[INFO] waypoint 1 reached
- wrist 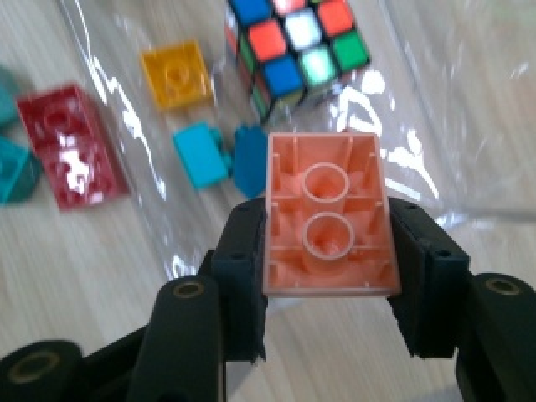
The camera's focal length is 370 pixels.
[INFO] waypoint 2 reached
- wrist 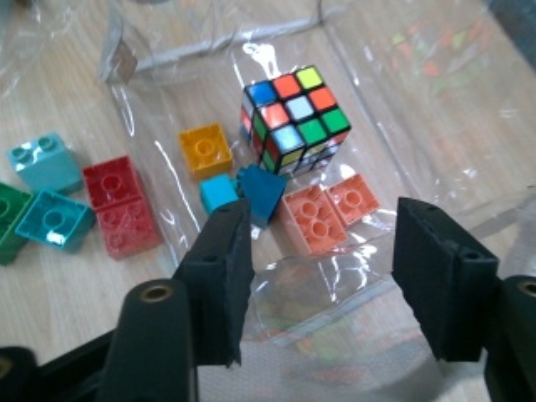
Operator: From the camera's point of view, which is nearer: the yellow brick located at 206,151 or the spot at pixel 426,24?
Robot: the yellow brick located at 206,151
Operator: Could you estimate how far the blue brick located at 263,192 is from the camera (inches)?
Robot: 9.9 inches
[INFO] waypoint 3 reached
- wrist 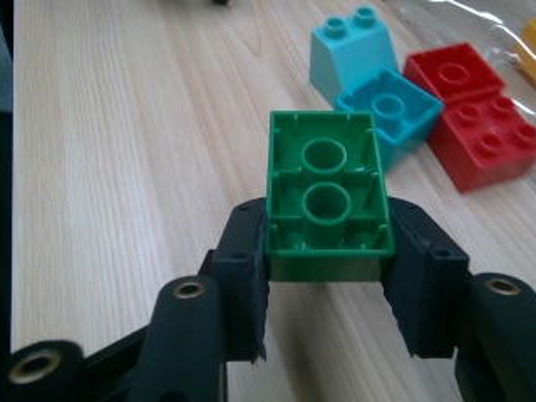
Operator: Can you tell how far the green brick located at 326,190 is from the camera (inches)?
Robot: 3.5 inches
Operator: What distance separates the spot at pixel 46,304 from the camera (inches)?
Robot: 5.3 inches
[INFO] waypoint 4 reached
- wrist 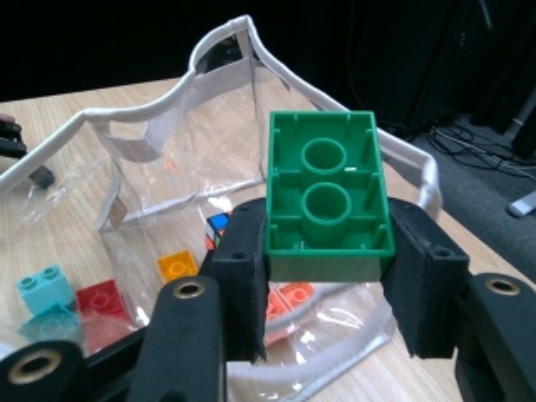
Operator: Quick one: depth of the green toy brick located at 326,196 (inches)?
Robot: 3.6 inches
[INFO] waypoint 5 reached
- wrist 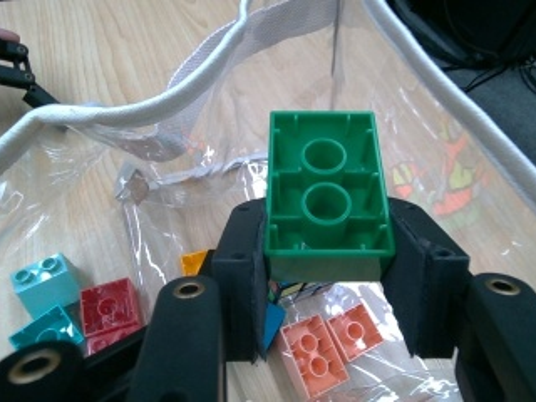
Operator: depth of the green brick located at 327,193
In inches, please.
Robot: 3.6 inches
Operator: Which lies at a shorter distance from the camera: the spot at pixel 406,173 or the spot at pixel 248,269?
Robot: the spot at pixel 248,269
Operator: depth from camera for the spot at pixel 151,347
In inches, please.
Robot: 2.1 inches
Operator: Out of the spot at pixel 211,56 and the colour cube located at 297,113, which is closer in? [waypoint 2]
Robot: the colour cube located at 297,113
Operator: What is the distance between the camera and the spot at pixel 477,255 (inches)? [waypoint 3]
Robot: 5.2 inches
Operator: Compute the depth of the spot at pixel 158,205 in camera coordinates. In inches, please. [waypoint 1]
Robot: 8.8 inches
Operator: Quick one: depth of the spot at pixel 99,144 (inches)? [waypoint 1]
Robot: 8.0 inches
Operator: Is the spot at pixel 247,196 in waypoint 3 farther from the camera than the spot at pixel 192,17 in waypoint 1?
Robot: no
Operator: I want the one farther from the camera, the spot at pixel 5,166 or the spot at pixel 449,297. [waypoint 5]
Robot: the spot at pixel 5,166
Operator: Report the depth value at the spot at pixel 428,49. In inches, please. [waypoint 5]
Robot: 55.5 inches
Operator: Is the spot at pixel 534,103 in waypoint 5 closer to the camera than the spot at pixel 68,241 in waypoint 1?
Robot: no
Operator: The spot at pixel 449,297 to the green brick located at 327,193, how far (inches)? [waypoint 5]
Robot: 1.4 inches
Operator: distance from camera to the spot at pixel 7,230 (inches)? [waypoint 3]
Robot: 7.9 inches
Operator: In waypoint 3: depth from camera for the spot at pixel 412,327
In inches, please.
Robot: 2.9 inches
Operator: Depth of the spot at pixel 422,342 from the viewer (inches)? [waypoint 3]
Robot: 2.8 inches
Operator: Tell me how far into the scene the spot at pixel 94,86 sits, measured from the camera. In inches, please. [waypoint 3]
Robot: 7.6 inches
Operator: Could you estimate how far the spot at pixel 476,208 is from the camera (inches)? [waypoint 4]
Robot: 56.0 inches
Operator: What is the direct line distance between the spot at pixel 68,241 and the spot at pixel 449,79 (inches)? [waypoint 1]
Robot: 10.4 inches
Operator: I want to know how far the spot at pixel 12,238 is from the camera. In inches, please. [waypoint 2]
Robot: 9.5 inches
